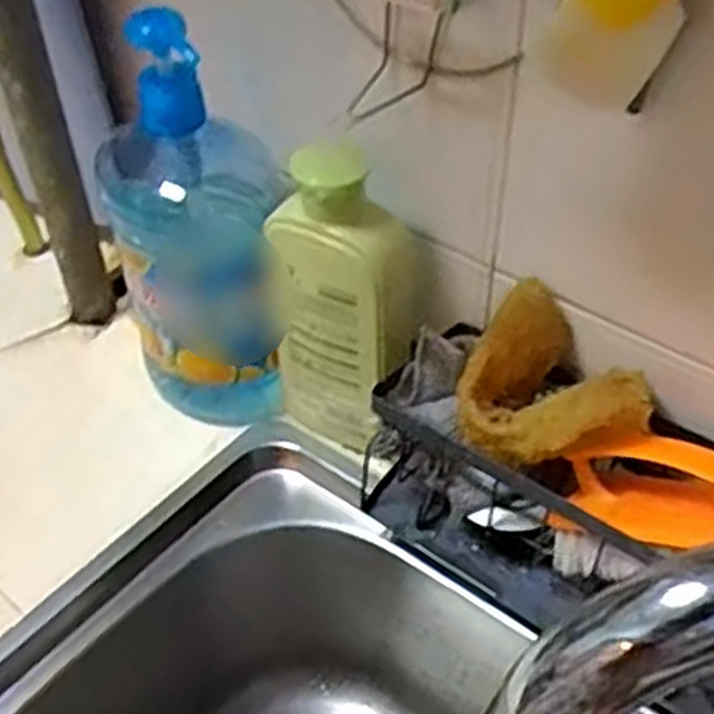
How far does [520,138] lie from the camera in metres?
0.50

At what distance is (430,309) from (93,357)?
0.27m

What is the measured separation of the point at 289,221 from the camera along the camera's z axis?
1.796 ft

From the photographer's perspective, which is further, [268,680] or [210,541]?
[268,680]

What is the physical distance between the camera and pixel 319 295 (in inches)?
21.93

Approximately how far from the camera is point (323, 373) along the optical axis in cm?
60.5

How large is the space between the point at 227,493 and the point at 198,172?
8.11 inches

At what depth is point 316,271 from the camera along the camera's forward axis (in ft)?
1.80

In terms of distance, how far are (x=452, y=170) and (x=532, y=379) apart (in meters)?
0.12

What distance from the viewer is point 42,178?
0.64m

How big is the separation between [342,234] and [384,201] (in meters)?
0.03

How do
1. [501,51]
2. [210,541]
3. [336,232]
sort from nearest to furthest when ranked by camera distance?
[501,51], [336,232], [210,541]

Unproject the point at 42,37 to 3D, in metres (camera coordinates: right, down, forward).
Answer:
(-0.193, -0.195, 0.592)

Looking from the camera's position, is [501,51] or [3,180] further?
[3,180]

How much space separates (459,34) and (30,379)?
388 mm

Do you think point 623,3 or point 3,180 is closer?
point 623,3

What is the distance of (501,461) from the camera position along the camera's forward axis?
49.7 cm

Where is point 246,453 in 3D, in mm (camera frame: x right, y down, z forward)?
(-73, 64, 627)

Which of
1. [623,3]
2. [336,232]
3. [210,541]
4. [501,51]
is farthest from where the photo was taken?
[210,541]

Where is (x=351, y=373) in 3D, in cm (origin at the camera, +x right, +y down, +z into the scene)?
(-0.3, 1.0, 58.6)

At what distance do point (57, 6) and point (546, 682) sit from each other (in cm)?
54.1

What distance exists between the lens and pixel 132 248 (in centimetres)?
57.8

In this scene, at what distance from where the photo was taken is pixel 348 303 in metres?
0.54
